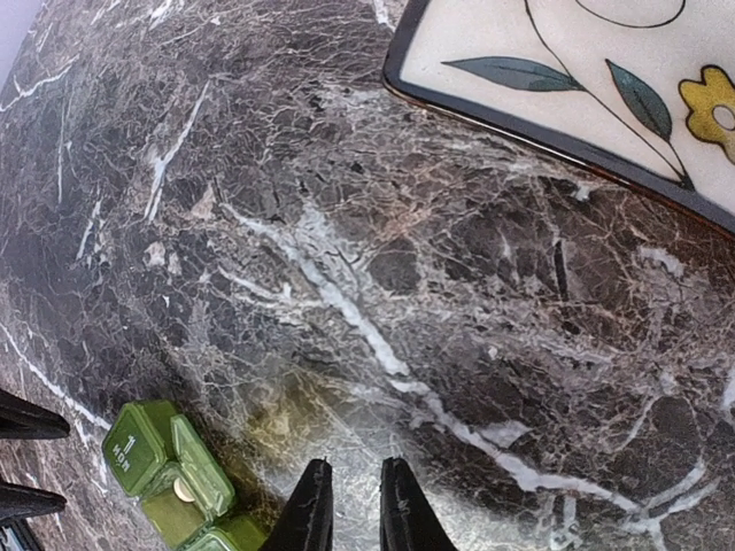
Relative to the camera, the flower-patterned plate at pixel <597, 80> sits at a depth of 8.6 cm.
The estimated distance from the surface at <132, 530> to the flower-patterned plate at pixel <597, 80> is 28.8 cm.
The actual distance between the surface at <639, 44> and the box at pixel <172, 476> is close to 22.1 cm.
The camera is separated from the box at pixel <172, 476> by 12.9 cm.
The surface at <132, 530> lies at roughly 16.5 cm from the camera.
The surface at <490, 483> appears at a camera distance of 10.2 cm.
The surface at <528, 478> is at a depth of 9.8 cm.
